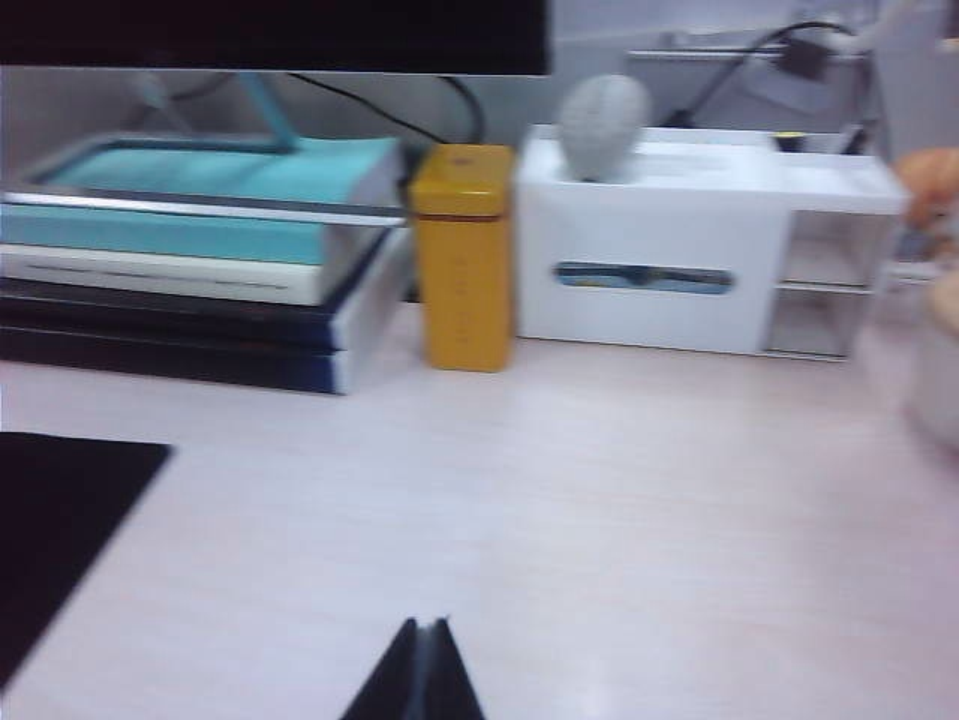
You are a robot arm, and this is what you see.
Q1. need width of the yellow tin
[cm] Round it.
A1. Roughly 6 centimeters

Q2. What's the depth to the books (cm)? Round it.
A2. Roughly 48 centimeters

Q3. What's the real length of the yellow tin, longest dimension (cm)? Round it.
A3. Roughly 15 centimeters

